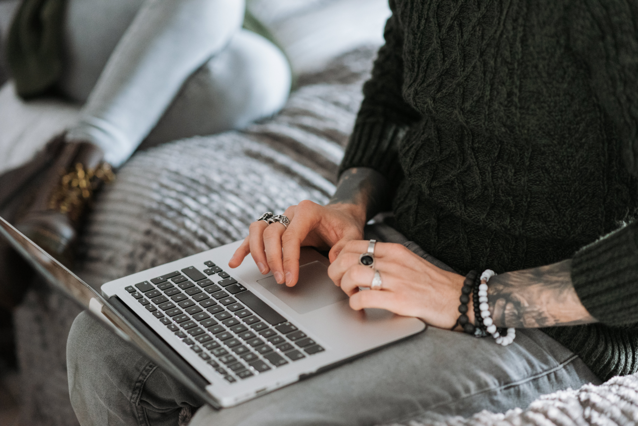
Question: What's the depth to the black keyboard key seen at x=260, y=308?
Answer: 82.8 centimetres

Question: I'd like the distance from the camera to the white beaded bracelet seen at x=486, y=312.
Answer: 80.3 centimetres

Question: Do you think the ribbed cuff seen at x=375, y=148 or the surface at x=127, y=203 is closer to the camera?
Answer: the ribbed cuff seen at x=375, y=148

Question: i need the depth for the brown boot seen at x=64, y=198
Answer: 136.1 centimetres

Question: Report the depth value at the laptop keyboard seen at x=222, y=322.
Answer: 81.3 centimetres

